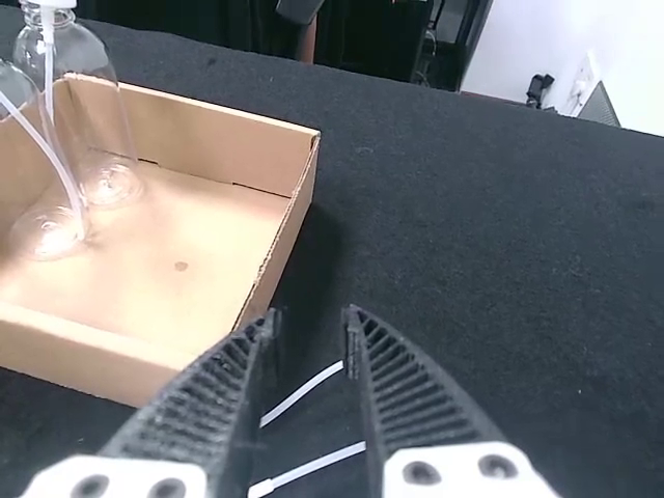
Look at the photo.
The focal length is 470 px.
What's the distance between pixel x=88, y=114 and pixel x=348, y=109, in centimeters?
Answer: Somewhere around 23.4 centimeters.
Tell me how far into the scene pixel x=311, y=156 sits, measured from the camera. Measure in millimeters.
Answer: Pixel x=311, y=156 sits about 296 millimeters away.
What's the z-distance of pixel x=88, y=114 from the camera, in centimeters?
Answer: Roughly 27.4 centimeters.
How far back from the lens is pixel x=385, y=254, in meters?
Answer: I'd estimate 0.324 meters.
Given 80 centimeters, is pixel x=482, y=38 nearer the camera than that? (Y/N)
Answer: N
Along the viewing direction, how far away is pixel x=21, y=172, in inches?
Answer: I'd estimate 11.7 inches.
